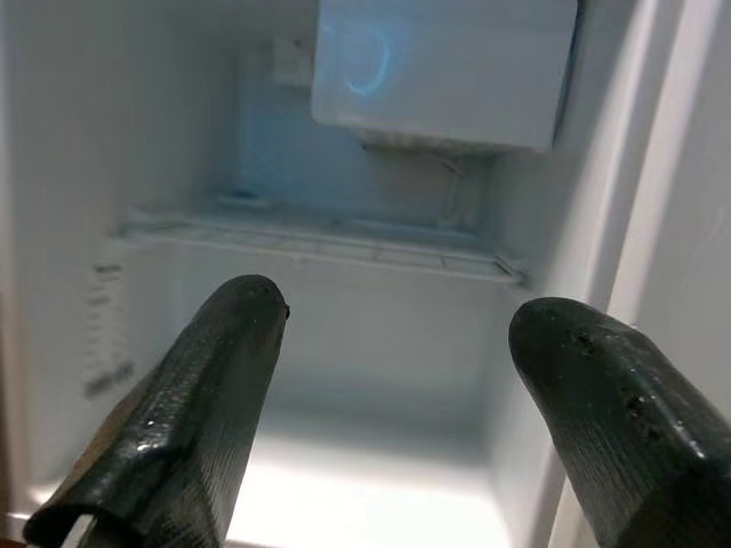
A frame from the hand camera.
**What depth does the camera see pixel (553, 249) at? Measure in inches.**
I'd say 12.7 inches.

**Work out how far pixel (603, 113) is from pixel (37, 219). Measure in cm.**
Around 36.4 centimetres.

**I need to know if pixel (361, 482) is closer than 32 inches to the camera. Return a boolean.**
true

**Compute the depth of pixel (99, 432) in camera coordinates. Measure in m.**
Its depth is about 0.059 metres.

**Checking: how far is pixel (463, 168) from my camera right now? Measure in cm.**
It's 55.5 centimetres away.

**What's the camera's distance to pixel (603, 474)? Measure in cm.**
Maybe 6.9 centimetres.

